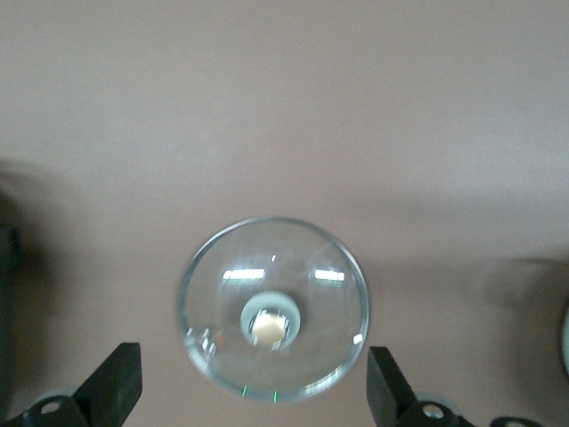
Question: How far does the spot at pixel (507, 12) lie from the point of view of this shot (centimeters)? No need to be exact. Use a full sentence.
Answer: Relative to the camera, the spot at pixel (507, 12) sits at a depth of 45 cm.

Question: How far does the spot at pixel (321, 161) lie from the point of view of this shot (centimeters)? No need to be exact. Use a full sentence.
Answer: Relative to the camera, the spot at pixel (321, 161) sits at a depth of 47 cm.

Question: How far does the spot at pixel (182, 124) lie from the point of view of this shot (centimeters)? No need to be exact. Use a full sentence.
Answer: Relative to the camera, the spot at pixel (182, 124) sits at a depth of 47 cm.

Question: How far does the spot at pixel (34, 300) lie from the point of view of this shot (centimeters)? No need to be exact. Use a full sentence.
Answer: Relative to the camera, the spot at pixel (34, 300) sits at a depth of 49 cm.

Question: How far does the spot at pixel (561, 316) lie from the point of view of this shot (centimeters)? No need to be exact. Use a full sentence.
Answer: Relative to the camera, the spot at pixel (561, 316) sits at a depth of 48 cm.

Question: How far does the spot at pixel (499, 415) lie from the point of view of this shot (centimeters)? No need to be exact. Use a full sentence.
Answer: Relative to the camera, the spot at pixel (499, 415) sits at a depth of 49 cm.

